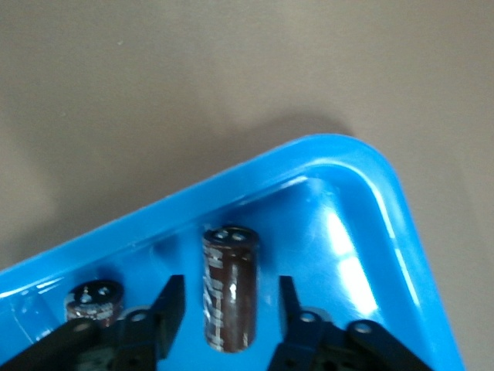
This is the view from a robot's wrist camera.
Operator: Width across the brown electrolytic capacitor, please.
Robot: I'd put it at 27 mm.
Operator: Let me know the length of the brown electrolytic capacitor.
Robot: It measures roughly 69 mm.
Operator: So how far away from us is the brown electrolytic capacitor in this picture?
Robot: Looks like 151 mm.
